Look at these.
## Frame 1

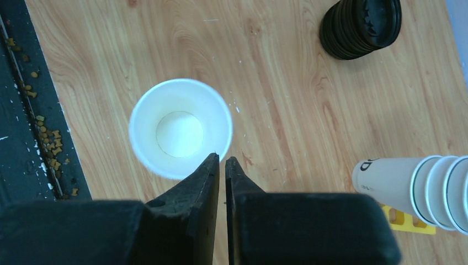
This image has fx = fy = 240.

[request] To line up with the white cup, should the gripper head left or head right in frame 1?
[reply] Right
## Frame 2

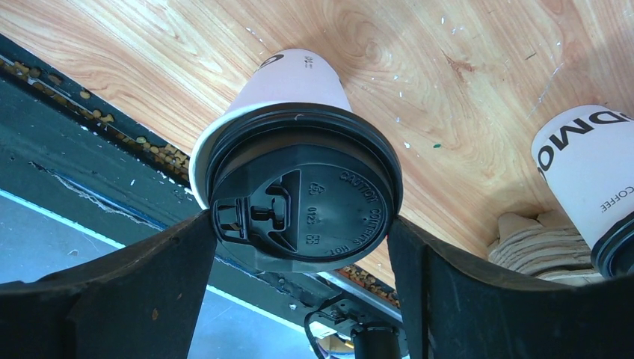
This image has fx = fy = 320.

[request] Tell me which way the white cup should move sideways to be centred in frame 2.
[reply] Left
